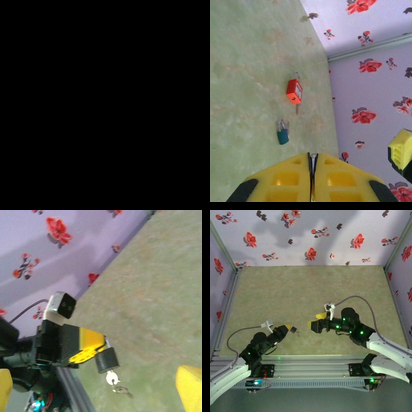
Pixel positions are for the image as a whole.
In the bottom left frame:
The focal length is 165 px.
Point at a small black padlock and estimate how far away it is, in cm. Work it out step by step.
Position in the image: (106, 359)
Opposite edges: (96, 364), (116, 356)
Span in the image = √((116 - 96)² + (364 - 356)²) = 22 px
Physical span ≈ 3.1 cm
Depth = focal length · physical span / span in the image = 165 · 3.1 / 22 = 23.2 cm
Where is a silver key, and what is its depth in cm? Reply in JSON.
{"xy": [112, 378], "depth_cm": 22.0}
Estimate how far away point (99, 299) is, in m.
0.57
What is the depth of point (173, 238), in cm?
50.6
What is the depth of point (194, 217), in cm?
49.9
